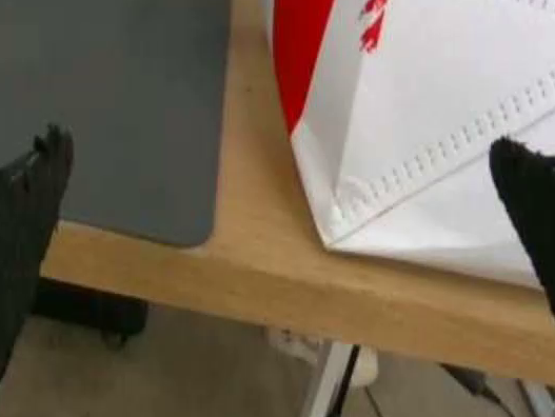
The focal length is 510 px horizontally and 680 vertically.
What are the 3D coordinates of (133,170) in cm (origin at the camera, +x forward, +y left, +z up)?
(23.8, 6.9, 1.4)

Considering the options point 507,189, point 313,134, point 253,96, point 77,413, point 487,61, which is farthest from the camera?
point 77,413

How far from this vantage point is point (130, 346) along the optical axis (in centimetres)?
120.7

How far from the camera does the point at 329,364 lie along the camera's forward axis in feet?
3.50

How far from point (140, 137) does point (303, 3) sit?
9.9cm

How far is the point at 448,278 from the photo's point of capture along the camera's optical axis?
0.773 feet

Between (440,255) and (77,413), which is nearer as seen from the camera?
(440,255)

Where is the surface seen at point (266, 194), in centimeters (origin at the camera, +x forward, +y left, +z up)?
(25.3, 0.6, 0.6)

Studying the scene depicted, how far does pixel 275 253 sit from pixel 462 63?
9.5 cm

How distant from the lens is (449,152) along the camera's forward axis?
0.700 ft

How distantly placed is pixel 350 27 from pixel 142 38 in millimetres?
203

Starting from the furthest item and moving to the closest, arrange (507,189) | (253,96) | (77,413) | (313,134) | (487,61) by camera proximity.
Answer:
(77,413), (253,96), (313,134), (487,61), (507,189)

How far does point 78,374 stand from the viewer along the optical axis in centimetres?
111.9

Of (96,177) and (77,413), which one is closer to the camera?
(96,177)

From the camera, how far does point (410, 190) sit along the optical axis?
21.9cm

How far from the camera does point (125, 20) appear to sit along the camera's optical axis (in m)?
0.38

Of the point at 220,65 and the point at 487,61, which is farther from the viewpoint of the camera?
the point at 220,65

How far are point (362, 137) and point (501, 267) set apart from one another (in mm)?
74

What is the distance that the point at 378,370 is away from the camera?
137.8 cm

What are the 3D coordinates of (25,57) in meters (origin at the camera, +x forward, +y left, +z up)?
(0.298, 0.156, 0.070)

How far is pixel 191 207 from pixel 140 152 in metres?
0.04

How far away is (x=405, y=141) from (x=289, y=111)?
0.06 meters

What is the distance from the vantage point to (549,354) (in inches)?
9.02
